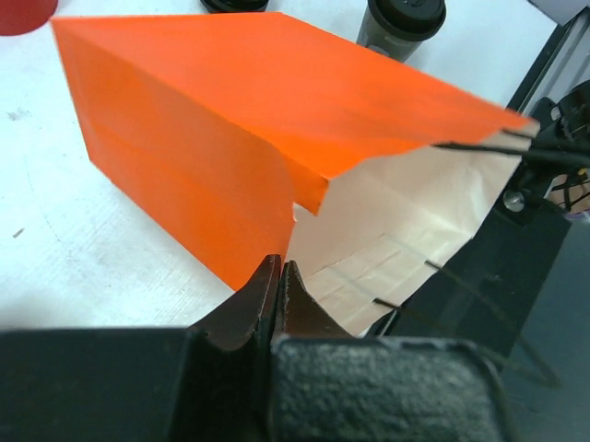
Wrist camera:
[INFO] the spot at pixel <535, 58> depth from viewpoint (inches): 21
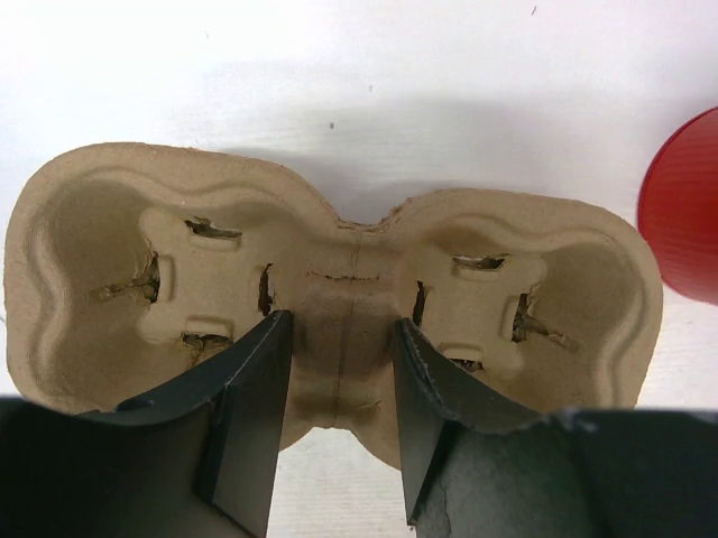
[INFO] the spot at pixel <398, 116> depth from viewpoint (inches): 8
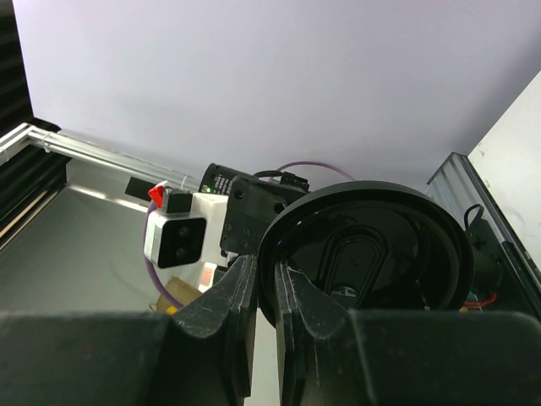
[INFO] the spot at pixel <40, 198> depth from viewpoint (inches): 108
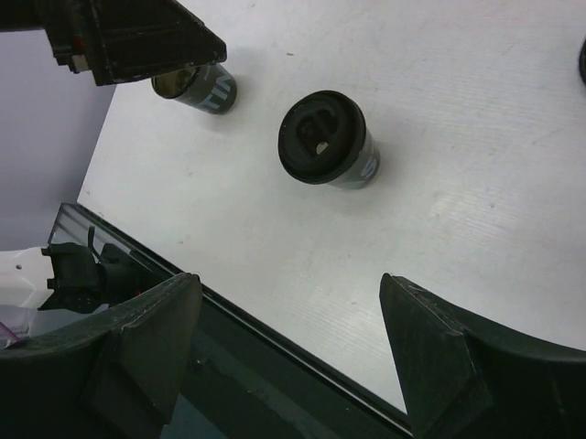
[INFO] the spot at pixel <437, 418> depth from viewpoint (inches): 4
